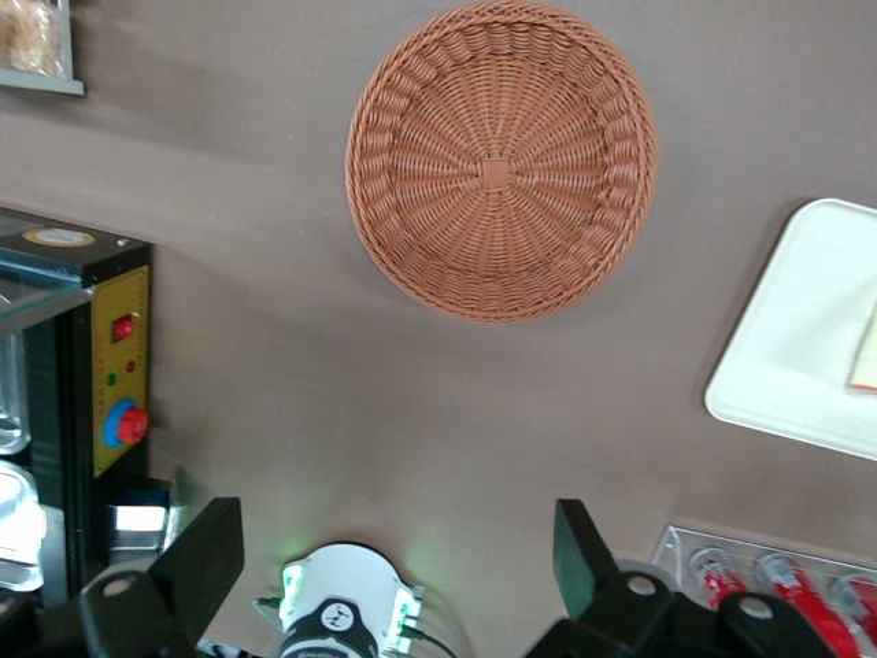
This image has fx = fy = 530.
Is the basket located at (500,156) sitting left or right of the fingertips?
right
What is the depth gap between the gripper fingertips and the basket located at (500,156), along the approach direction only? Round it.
41 cm
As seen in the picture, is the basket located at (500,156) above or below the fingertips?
above
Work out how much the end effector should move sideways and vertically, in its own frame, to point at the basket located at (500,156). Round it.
7 cm right and 17 cm up
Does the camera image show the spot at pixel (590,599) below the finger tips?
yes
